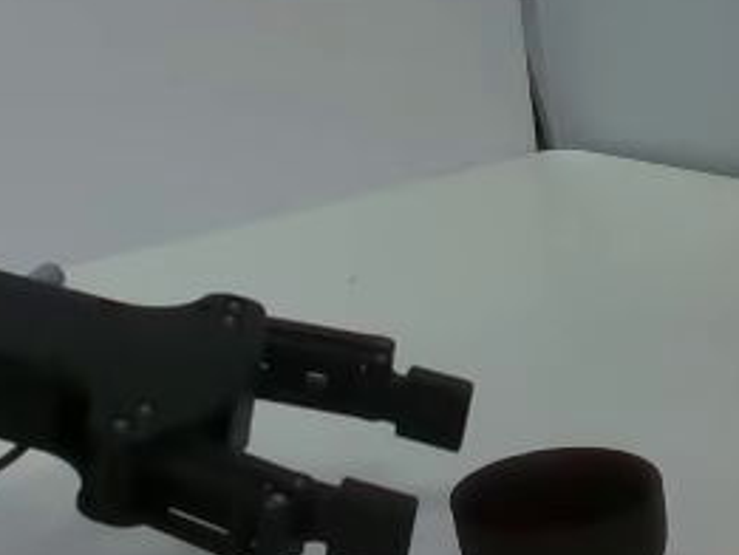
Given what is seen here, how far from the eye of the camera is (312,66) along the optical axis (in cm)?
93.8

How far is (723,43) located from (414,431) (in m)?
0.421

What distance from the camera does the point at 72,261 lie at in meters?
0.896

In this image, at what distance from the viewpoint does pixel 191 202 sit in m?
0.920

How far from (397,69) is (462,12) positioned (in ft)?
0.174

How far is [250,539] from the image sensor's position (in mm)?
409

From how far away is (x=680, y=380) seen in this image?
589mm

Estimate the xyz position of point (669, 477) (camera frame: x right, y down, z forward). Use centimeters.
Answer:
(8.8, 5.8, 51.0)

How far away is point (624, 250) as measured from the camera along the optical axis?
76.0 centimetres

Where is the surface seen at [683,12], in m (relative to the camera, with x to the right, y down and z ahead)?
(0.161, -0.135, 0.870)

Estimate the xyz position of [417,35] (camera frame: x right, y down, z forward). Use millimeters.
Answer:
(27, -138, 966)

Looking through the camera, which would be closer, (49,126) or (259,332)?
(259,332)

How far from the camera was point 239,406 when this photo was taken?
43.6cm

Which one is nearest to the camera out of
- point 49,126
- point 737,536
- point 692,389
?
point 737,536

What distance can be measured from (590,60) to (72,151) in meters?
0.296

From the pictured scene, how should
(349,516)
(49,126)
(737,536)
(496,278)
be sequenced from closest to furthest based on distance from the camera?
(349,516) → (737,536) → (496,278) → (49,126)

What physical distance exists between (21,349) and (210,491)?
60 mm

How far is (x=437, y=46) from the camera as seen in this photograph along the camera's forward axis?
0.973m

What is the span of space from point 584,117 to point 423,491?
19.70 inches

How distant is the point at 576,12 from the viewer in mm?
962

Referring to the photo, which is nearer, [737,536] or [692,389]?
[737,536]

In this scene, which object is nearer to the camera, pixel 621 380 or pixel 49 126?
pixel 621 380

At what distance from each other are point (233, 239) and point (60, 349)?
1.572 ft
